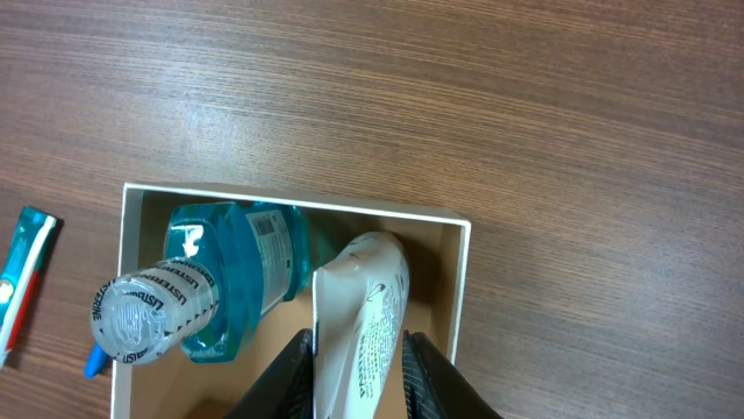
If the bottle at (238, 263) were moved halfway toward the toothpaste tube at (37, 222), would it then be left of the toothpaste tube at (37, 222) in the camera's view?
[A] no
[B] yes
[A]

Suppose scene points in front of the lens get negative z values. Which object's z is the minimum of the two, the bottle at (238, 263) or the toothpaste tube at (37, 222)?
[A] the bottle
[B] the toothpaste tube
[B]

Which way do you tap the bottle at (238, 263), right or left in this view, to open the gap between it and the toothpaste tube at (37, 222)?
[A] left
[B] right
[B]

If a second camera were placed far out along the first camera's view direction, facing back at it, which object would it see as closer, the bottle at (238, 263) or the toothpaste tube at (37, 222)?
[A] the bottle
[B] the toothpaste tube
[B]

